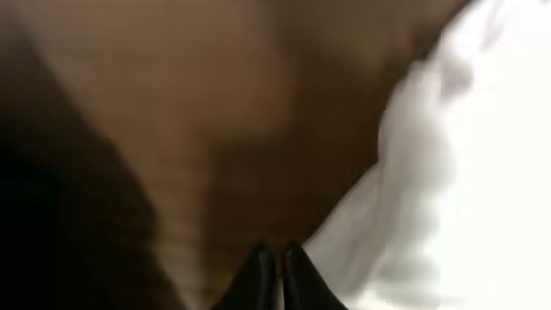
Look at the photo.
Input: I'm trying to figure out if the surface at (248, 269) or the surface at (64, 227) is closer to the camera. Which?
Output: the surface at (248, 269)
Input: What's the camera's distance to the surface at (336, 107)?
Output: around 12.4 cm
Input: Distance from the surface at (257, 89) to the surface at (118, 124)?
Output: around 6.6 cm
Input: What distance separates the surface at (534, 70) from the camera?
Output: around 10.9 cm
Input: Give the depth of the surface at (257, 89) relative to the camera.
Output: around 12.7 cm
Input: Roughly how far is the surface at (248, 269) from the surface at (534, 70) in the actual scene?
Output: around 13.0 cm
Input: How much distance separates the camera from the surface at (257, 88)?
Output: around 12.7 cm
